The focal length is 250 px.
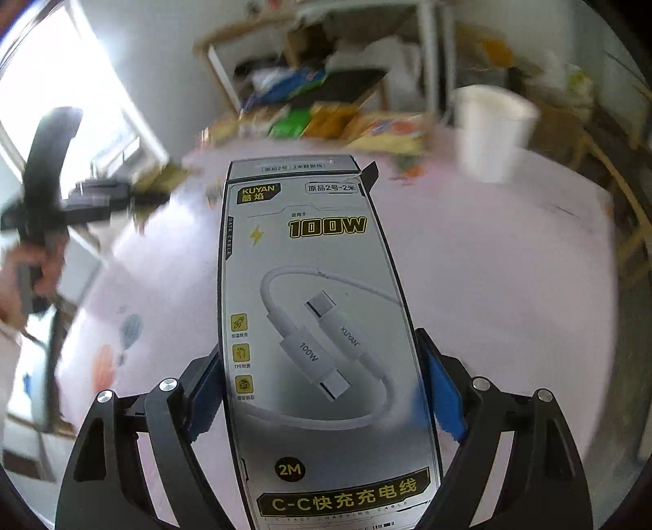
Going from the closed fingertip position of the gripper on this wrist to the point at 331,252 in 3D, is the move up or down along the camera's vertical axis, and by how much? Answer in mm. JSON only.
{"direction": "up", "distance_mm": 44}

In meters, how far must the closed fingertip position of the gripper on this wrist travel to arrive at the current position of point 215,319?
0.121

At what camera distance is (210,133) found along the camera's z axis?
37.9 centimetres

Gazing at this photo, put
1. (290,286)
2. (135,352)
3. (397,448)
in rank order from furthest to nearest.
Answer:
(135,352)
(290,286)
(397,448)

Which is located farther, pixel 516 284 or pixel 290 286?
pixel 516 284

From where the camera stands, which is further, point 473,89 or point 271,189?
point 473,89

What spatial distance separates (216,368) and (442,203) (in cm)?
21.6

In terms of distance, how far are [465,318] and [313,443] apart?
0.132m

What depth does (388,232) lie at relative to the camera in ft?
0.667

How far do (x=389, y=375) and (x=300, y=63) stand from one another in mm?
1072

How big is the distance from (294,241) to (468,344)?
5.14 inches

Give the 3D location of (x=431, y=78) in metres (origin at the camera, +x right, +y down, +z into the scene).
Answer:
(0.619, -1.089, 1.022)

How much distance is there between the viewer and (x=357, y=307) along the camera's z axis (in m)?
0.100

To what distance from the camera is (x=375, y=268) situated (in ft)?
0.355

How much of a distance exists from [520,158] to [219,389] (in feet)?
1.193

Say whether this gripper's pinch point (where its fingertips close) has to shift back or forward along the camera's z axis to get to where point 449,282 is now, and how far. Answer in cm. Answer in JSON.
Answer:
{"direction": "forward", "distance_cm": 4.0}

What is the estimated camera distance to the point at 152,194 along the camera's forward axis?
0.624 ft

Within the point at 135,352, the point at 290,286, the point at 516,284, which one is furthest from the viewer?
the point at 135,352

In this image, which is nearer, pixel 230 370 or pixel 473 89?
pixel 230 370

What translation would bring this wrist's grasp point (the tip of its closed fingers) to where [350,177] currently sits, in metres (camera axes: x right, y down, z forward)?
(0.015, -0.089, 0.008)

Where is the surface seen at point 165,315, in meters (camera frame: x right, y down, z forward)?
(-0.164, 0.048, 0.221)

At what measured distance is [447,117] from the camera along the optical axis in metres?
1.023

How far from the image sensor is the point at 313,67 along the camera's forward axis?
106.8 cm

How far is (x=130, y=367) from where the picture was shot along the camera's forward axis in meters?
0.195

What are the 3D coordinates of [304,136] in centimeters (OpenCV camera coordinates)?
(-2.5, -17.7, 30.0)

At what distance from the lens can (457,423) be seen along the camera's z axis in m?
0.063

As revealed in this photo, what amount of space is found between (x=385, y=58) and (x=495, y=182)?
1374mm
